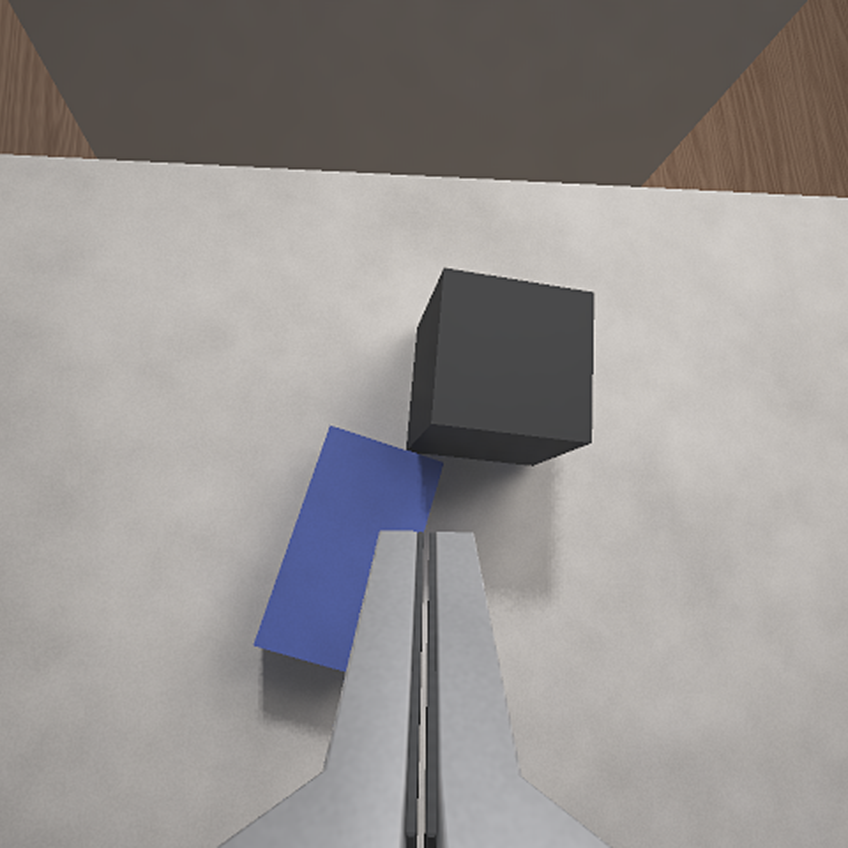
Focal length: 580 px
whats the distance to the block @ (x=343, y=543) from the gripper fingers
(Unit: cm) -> 10 cm
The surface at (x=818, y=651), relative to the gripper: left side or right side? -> Right
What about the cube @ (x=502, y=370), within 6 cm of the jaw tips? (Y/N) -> N
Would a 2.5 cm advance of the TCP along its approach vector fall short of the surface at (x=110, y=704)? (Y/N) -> Y
